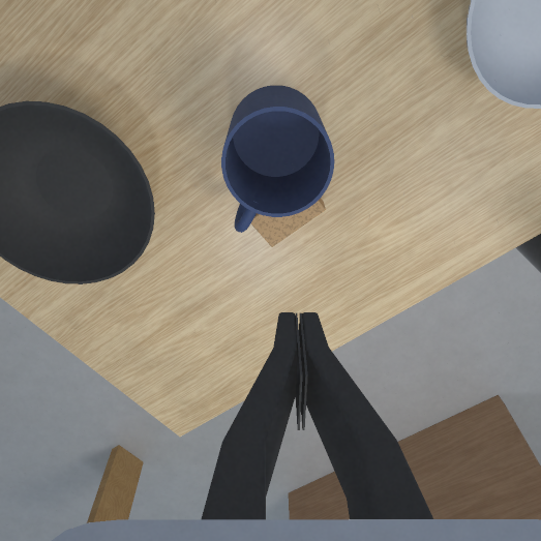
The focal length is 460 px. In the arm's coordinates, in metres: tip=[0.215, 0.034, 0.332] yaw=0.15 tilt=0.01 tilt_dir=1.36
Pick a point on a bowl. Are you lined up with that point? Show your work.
Bowl: pixel (54, 192)
Spot straight below the gripper: (278, 130)
Gap right in the image ≈ -0.217 m
Gap up in the image ≈ -0.060 m
Image right, in the arm's axes = (cos(yaw), sin(yaw)) = (cos(0.15), sin(0.15)) = (0.989, 0.149)
Image up, in the arm's axes = (-sin(yaw), cos(yaw)) = (-0.149, 0.989)
Move = gap right * image right + gap up * image up = -0.217 * (0.989, 0.149) + (-0.060) * (-0.149, 0.989) = (-0.206, -0.092) m
Target = tip + move = (0.215, 0.034) + (-0.206, -0.092) = (0.009, -0.058) m
Distance to move = sqrt((-0.206)^2 + (-0.092)^2) = 0.226 m
Lined up (within 0.02 m)? 0.226 >= 0.02, so no
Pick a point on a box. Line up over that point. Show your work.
Box: pixel (284, 224)
Spot straight below the gripper: (278, 130)
Gap right in the image ≈ 0.006 m
Gap up in the image ≈ -0.087 m
Image right, in the arm's axes = (cos(yaw), sin(yaw)) = (cos(0.15), sin(0.15)) = (0.989, 0.149)
Image up, in the arm's axes = (-sin(yaw), cos(yaw)) = (-0.149, 0.989)
Move = gap right * image right + gap up * image up = 0.006 * (0.989, 0.149) + (-0.087) * (-0.149, 0.989) = (0.019, -0.085) m
Target = tip + move = (0.215, 0.034) + (0.019, -0.085) = (0.234, -0.051) m
Distance to move = sqrt(0.019^2 + (-0.085)^2) = 0.087 m
Lined up to begin with (within 0.02 m)? 0.087 >= 0.02, so no
